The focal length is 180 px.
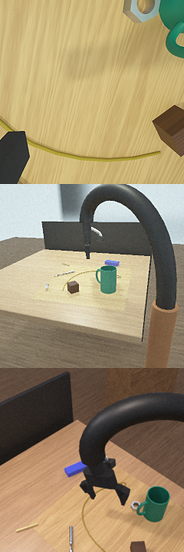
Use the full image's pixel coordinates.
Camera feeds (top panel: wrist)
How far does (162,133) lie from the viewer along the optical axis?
0.24 m

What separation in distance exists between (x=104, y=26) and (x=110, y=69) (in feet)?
0.15

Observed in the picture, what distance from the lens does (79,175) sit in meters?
0.24

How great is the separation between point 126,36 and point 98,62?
4.3 centimetres

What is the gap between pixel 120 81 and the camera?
212 mm

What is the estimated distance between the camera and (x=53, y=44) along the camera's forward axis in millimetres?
177

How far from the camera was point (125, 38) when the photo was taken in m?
0.20

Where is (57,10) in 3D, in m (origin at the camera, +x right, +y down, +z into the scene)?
(-0.033, -0.078, 0.168)

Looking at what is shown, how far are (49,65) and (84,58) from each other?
0.125 ft

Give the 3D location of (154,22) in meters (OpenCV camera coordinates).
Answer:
(0.072, -0.080, 0.201)

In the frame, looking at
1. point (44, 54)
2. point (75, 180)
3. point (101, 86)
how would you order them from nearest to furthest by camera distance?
1. point (44, 54)
2. point (101, 86)
3. point (75, 180)

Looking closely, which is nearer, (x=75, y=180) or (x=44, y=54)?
(x=44, y=54)

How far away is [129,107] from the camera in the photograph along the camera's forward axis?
0.748 feet

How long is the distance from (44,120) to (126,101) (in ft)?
0.34

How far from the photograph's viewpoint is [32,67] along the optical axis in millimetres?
178

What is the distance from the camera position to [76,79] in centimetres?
19.5

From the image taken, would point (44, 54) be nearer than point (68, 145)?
Yes
